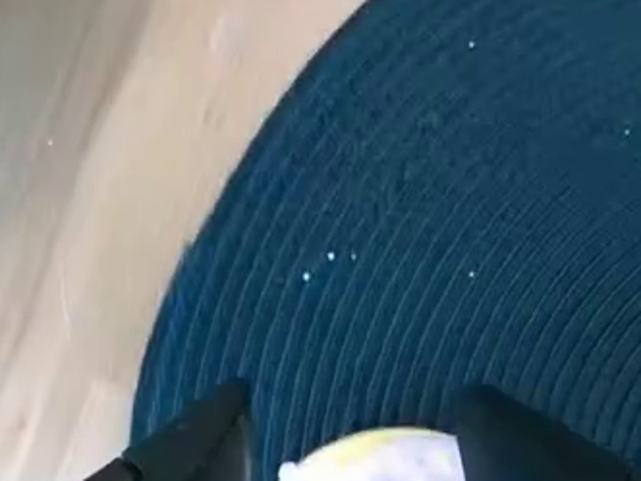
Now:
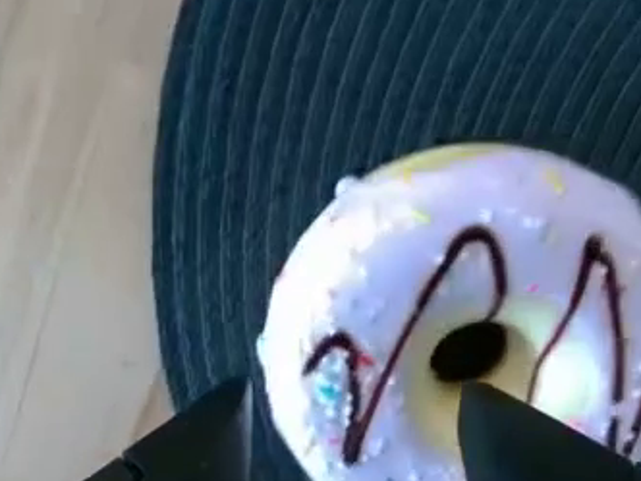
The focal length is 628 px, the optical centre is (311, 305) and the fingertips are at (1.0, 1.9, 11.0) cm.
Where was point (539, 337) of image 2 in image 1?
out of view
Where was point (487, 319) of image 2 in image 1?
out of view
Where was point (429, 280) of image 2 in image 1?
out of view
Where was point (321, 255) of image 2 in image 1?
out of view
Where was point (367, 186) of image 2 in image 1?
[303, 468]
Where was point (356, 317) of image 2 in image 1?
out of view
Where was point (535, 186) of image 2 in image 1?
[432, 466]
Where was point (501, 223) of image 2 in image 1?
out of view
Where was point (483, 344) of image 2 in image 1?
out of view
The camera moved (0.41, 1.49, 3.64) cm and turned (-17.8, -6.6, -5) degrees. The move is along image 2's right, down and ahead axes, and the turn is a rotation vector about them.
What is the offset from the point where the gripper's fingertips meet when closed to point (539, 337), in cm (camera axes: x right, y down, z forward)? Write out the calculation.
Match in image 1: out of view, so can't triangulate
Depth by eye ≈ 11.2 cm
Right of the camera = (x - centre x) * depth / focal length = (539 - 311) * 11.2 / 628 = 4.1 cm
Down from the camera = (y - centre y) * depth / focal length = (337 - 305) * 11.2 / 628 = 0.6 cm
From the fingertips = (right, down, depth) - fingertips = (4.1, 0.6, 11.2) - (1.0, 1.9, 11.0) = (3.1, -1.3, 0.2) cm
Between the fingers? maybe
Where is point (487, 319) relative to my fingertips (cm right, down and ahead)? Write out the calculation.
Match in image 1: out of view, so can't triangulate
Depth by eye ≈ 11.2 cm
Right of the camera = (x - centre x) * depth / focal length = (487 - 311) * 11.2 / 628 = 3.1 cm
Down from the camera = (y - centre y) * depth / focal length = (319 - 305) * 11.2 / 628 = 0.2 cm
From the fingertips = (right, down, depth) - fingertips = (3.1, 0.2, 11.2) - (1.0, 1.9, 11.0) = (2.1, -1.7, 0.2) cm
Between the fingers? maybe
